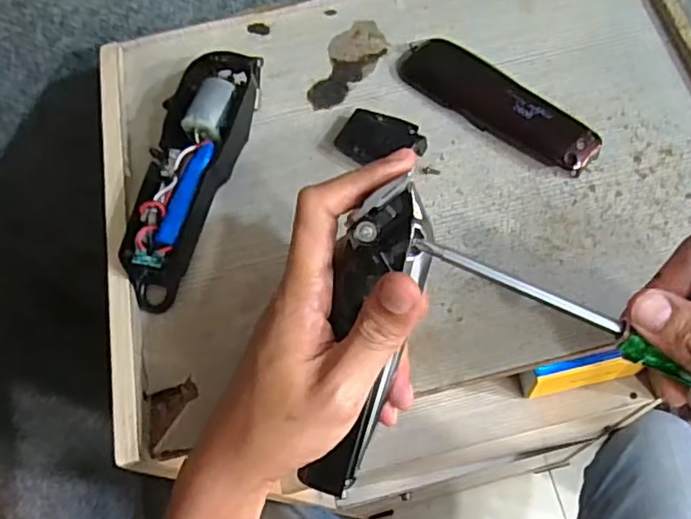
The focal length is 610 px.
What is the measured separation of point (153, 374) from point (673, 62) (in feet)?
1.259

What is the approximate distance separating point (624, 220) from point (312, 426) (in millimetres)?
223

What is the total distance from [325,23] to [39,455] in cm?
53.7

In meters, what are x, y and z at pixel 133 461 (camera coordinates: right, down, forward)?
(-0.111, 0.108, 0.333)

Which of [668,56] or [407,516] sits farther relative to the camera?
[407,516]

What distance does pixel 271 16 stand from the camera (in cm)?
46.1

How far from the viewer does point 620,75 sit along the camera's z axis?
0.393 m

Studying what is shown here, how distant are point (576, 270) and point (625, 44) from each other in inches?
6.79

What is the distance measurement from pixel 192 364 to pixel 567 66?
308 millimetres

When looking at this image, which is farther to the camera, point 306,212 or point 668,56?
point 668,56

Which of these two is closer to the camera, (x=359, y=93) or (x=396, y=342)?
(x=396, y=342)

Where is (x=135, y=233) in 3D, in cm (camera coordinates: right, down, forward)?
(-12.1, -1.5, 37.1)

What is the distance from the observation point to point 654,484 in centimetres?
61.8

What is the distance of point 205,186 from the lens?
38.2cm

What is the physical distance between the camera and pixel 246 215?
397 millimetres

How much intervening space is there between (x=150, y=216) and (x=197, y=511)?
0.569 feet

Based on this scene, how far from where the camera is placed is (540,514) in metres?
1.119

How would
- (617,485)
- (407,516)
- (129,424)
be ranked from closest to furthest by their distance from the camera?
1. (129,424)
2. (617,485)
3. (407,516)

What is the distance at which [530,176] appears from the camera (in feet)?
1.227

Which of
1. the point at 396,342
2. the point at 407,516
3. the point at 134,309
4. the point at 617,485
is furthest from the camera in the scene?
the point at 407,516

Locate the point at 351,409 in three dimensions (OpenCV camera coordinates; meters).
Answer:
(0.003, 0.066, 0.267)

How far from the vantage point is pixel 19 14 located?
477 millimetres

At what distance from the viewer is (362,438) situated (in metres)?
0.302
